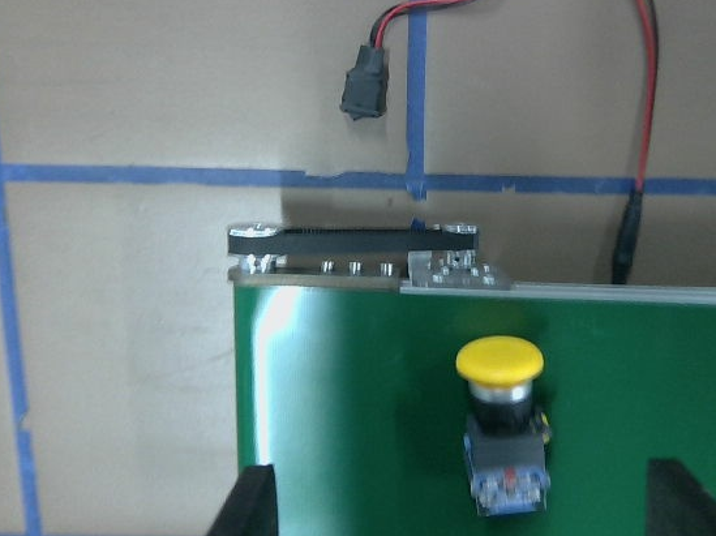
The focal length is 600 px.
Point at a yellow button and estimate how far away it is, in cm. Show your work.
Location: (493, 360)
Opposite edges: (457, 362), (543, 362)
Span in pixels = 543 - 457 = 86 px
Physical span ≈ 4.0 cm
Distance = focal length * physical span / span in pixels = 600 * 4.0 / 86 = 27.9 cm
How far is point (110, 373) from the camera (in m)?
0.366
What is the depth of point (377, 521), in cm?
30.2
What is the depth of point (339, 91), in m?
0.335
